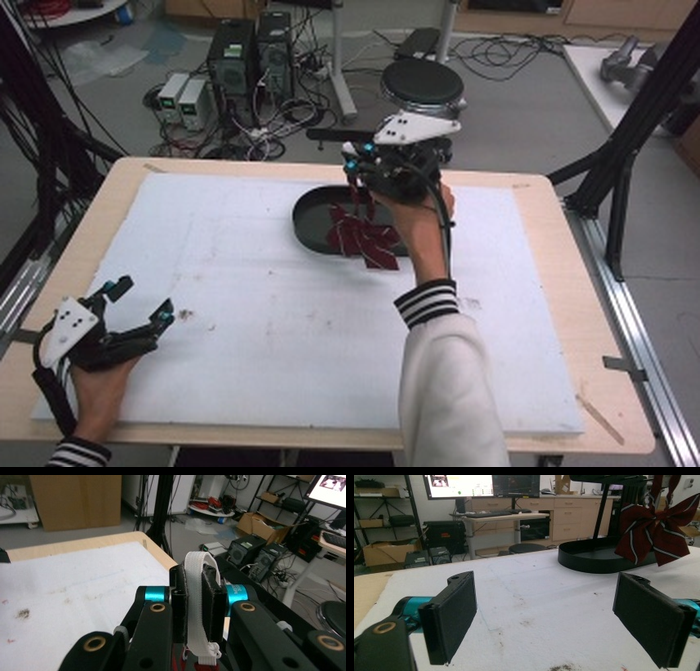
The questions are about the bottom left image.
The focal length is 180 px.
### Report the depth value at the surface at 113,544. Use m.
The camera is 0.610 meters from the surface at 113,544.

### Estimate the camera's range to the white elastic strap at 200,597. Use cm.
About 9.4 centimeters from the camera.

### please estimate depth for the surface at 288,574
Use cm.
Approximately 189.4 centimeters.

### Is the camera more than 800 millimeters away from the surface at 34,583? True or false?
False.

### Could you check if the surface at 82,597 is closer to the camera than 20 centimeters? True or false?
False.

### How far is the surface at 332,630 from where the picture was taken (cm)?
Roughly 82.3 centimeters.

